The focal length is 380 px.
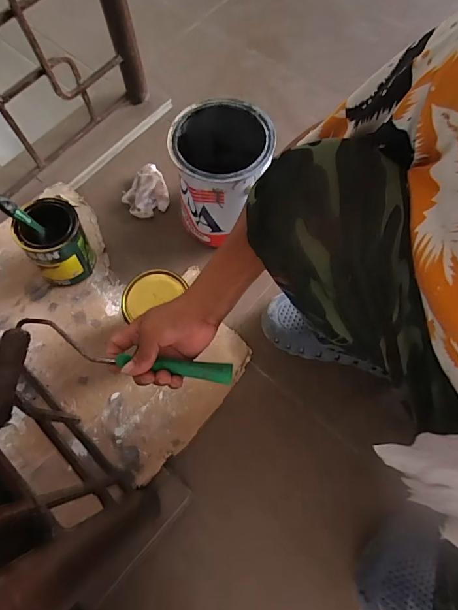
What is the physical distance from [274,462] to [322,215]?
503mm

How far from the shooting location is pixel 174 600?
56.8cm

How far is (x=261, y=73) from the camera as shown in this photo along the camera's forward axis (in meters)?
0.981

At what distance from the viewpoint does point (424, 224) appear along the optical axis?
27.1 centimetres

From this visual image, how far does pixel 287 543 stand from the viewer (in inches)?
23.85

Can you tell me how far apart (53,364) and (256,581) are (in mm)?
466

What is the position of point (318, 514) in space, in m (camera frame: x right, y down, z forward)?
(0.138, 0.325, 0.614)

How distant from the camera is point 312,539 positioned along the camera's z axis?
60.4cm

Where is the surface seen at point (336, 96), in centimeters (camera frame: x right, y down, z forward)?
(25.7, -49.8, 90.7)

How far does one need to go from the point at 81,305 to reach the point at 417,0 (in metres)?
1.361

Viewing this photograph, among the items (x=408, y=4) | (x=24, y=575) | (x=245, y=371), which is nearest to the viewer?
(x=24, y=575)

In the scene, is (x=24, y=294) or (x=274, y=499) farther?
(x=24, y=294)

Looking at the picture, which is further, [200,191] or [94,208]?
[94,208]

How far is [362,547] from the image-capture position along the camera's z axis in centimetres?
56.7

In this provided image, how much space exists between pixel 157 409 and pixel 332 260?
0.470 m

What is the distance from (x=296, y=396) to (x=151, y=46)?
36.59 inches

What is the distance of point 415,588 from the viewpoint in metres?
0.526

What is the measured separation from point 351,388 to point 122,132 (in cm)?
72.1

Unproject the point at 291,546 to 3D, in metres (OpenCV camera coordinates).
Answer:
(0.095, 0.369, 0.603)

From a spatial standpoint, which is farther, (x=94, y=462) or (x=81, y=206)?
(x=81, y=206)

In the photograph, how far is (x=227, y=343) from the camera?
0.680 meters

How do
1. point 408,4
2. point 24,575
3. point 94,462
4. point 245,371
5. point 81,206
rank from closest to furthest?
1. point 24,575
2. point 94,462
3. point 245,371
4. point 81,206
5. point 408,4

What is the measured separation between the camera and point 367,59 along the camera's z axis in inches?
40.54
